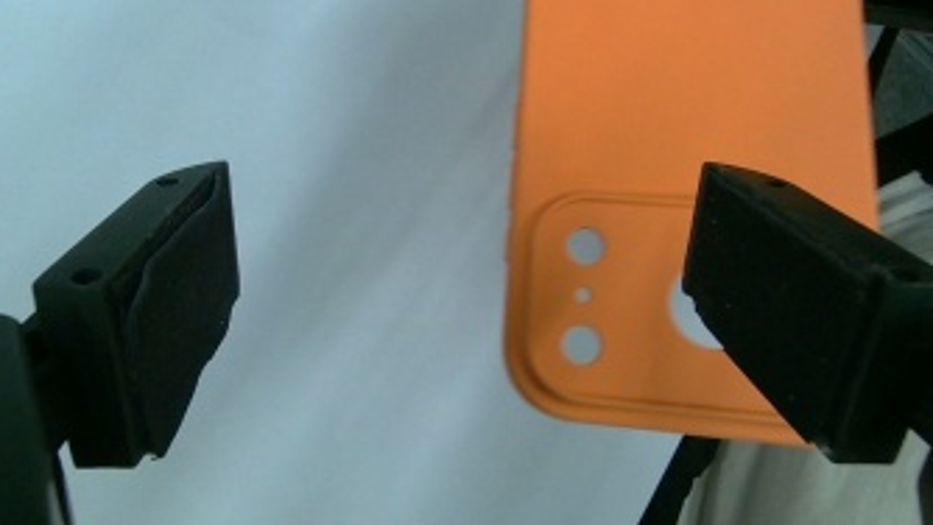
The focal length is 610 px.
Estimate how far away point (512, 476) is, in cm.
22.2
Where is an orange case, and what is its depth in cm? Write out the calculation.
Position in the image: (694, 46)
Edge pixels: (519, 141), (872, 167)
Span in the image = √((872 - 519)² + (167 - 141)²) = 354 px
True span ≈ 7.4 cm
Distance from the camera = focal length · true span / span in the image = 610 · 7.4 / 354 = 12.8 cm
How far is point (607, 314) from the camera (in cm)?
12.2
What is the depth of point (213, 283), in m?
0.085
